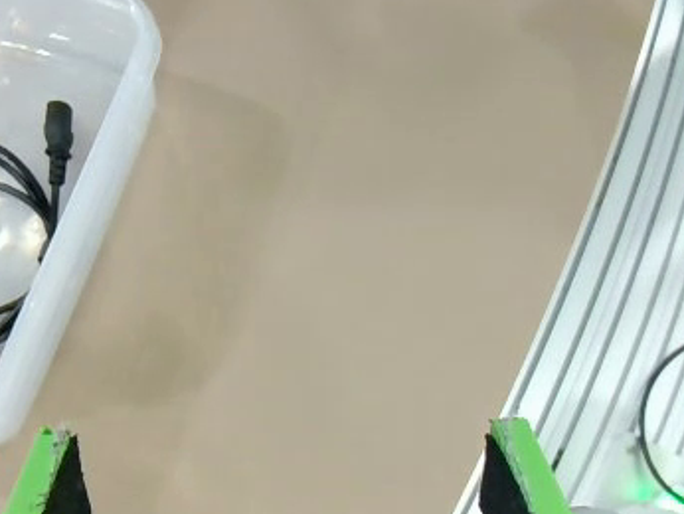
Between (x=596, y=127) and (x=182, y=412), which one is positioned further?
(x=596, y=127)

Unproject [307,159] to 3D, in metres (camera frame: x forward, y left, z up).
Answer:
(0.528, 0.025, 0.073)

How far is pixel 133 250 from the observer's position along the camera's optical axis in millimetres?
506

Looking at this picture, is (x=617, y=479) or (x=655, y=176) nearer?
(x=617, y=479)

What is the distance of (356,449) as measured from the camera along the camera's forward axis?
0.488 m

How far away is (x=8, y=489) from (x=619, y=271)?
0.583 m

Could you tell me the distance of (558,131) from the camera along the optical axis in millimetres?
545

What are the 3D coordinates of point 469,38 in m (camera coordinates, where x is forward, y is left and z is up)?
(0.557, -0.105, 0.176)

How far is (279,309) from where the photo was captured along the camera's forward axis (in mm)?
504

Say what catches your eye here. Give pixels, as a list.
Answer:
- clear bin [99, 194]

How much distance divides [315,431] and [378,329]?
0.278 feet

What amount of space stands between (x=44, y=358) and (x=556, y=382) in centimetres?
45.7

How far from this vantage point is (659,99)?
72.3 centimetres

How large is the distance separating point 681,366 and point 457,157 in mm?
340

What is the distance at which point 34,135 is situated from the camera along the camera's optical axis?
51.2 centimetres

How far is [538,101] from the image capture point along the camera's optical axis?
1.802 feet

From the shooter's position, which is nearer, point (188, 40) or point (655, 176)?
point (188, 40)

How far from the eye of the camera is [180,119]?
529 mm
